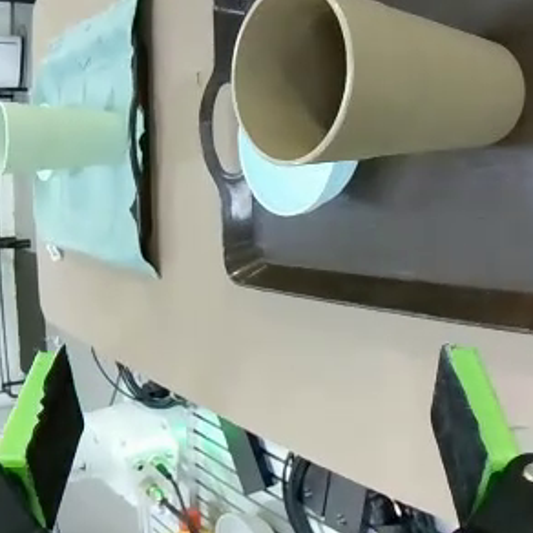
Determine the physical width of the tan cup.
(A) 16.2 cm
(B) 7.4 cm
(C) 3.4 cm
(B) 7.4 cm
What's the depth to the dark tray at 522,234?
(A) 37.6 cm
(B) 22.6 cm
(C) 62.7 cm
(A) 37.6 cm
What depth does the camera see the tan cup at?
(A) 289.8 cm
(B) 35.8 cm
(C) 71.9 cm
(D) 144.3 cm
(B) 35.8 cm
